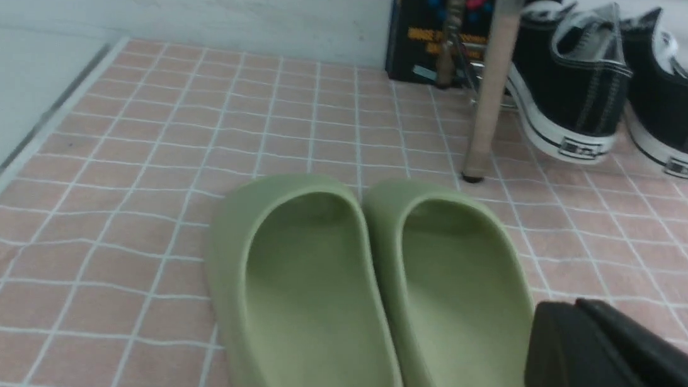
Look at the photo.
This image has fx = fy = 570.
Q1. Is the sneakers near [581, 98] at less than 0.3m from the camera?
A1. No.

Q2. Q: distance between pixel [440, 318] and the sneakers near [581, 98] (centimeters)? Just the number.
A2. 20.7

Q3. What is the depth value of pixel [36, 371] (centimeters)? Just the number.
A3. 32.7

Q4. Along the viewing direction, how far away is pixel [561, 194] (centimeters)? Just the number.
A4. 55.3

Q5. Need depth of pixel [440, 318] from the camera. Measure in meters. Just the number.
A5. 0.371

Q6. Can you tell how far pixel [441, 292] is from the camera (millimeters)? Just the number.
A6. 392

